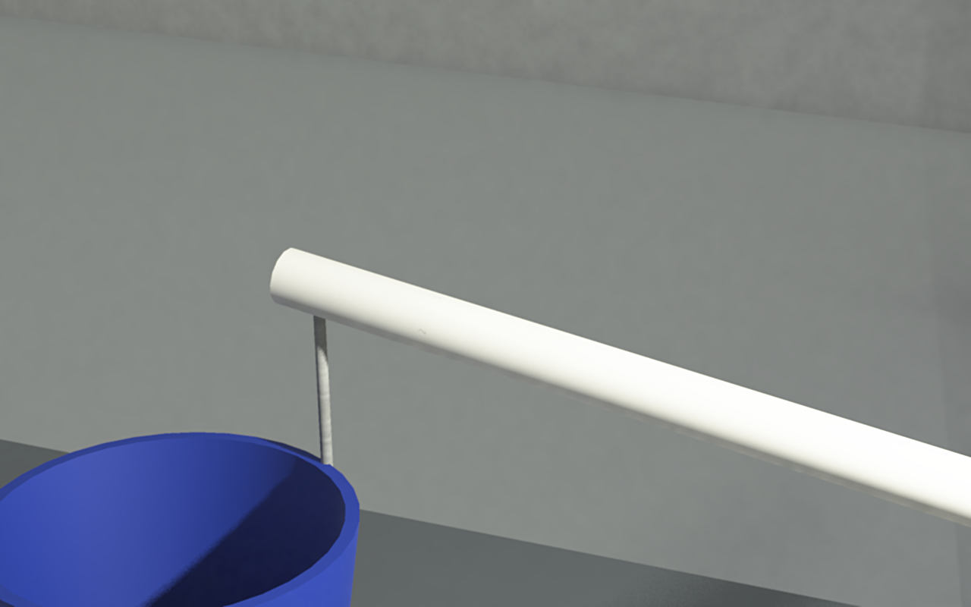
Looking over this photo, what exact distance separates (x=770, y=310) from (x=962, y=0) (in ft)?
3.43

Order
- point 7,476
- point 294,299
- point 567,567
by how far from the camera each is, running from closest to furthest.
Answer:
1. point 294,299
2. point 567,567
3. point 7,476

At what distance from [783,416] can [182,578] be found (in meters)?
0.16

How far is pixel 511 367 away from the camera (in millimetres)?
390

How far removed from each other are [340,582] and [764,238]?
2934mm

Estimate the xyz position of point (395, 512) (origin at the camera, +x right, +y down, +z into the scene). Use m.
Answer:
(-0.113, 0.263, 2.419)

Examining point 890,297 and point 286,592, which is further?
point 890,297

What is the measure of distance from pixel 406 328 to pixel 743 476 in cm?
213.8

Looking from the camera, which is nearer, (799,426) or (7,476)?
(799,426)

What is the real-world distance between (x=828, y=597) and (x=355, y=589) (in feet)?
4.45

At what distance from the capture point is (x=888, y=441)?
0.36 meters

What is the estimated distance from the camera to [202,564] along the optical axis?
449mm

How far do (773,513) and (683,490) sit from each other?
12.4cm

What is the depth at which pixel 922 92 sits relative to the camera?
3.81m

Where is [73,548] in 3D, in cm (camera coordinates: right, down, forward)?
(-9.3, 5.5, 43.5)

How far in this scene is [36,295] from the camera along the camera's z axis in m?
3.09

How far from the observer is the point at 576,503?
2.44 metres

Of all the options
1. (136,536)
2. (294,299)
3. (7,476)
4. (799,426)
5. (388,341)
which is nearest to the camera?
(799,426)

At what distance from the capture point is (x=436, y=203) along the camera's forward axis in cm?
346.4

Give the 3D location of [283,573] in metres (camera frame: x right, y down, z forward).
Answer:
(-0.046, 0.062, 0.442)

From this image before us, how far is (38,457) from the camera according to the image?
1.10 metres

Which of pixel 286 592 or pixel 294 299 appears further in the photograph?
pixel 294 299

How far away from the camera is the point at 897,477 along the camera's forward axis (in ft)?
1.18
